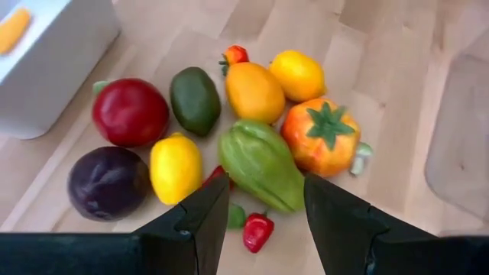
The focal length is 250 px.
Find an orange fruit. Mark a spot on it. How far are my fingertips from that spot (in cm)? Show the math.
Where the fingertips would meet: at (269, 183), depth: about 11.0 cm
Orange fruit: at (254, 91), depth: about 24.8 cm
Forward = object depth - fingertip depth = 24.8 - 11.0 = 13.8 cm
Right of the fingertips: about -0.3 cm
Down from the fingertips: about -6.8 cm
Distance = sqrt(forward^2 + right^2 + down^2) = sqrt(13.8^2 + (-0.3)^2 + (-6.8)^2) = 15.4 cm
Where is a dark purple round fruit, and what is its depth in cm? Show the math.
Pixel: (107, 183)
Edge pixels: (108, 147), (108, 221)
Size in the image = 221 - 147 = 74 px
True size: about 6.6 cm
Distance from the camera = focal length * true size / size in the image = 250 * 6.6 / 74 = 22.3 cm
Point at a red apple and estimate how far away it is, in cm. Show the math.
Pixel: (131, 112)
Edge pixels: (130, 78), (130, 147)
Size in the image = 147 - 78 = 69 px
True size: about 6.6 cm
Distance from the camera = focal length * true size / size in the image = 250 * 6.6 / 69 = 23.9 cm
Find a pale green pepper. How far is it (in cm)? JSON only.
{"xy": [260, 163], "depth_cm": 20.9}
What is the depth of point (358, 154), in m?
0.271
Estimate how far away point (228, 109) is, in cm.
29.6
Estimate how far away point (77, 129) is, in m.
0.269
